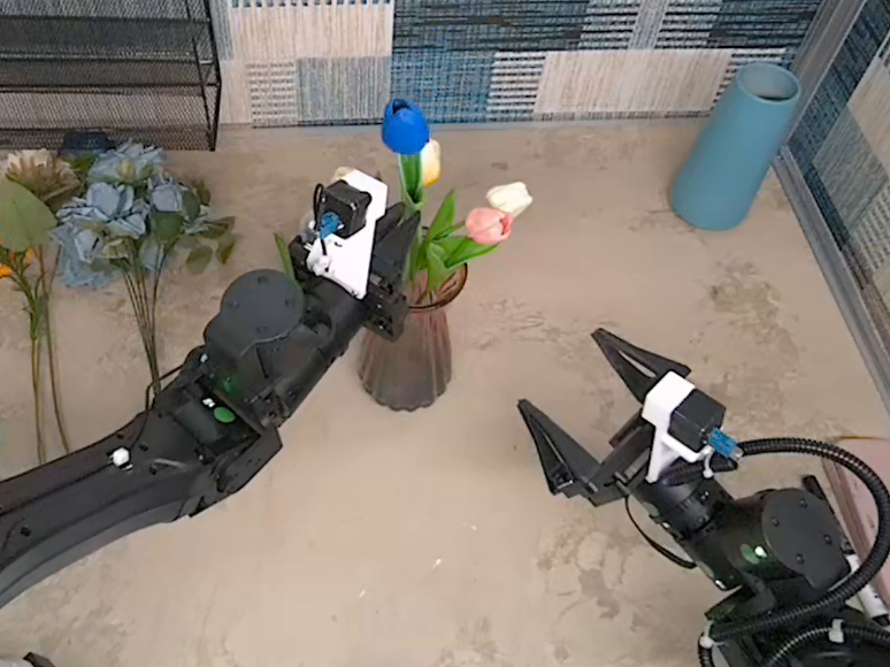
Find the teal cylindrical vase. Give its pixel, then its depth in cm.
(729, 173), 105.8 cm
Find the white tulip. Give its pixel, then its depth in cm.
(509, 197), 83.9 cm
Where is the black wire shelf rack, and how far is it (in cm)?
(22, 12), 112.3 cm
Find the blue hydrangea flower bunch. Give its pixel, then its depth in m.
(127, 214), 1.005 m
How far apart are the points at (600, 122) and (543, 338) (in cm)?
41.5
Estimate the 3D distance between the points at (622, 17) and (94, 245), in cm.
74.3
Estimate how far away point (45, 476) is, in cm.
51.7
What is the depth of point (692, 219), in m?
1.134
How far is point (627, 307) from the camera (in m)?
1.056
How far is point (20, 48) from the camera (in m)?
1.158
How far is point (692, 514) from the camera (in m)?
0.669
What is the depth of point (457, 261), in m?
0.811
